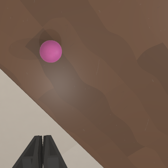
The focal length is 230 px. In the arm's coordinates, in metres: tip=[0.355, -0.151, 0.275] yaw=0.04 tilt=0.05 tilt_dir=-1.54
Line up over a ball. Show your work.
Ball: pixel (50, 51)
Spot straight below the gripper: (50, 37)
Offset right in the picture ≈ 0.000 m
Offset up in the picture ≈ -0.016 m
Picture right, in the arm's axes = (cos(yaw), sin(yaw)) = (cos(0.04), sin(0.04)) = (0.999, 0.040)
Picture up, in the arm's axes = (-sin(yaw), cos(yaw)) = (-0.040, 0.999)
Move = offset right · picture right + offset up · picture up = 0.000 · (0.999, 0.040) + (-0.016) · (-0.040, 0.999) = (0.001, -0.016) m
New position = tip + move = (0.355, -0.151) + (0.001, -0.016) = (0.356, -0.167) m
Distance to move = √(0.001² + (-0.016)²) = 0.016 m
Lined up already (within 0.02 m)? 0.016 < 0.02, so yes
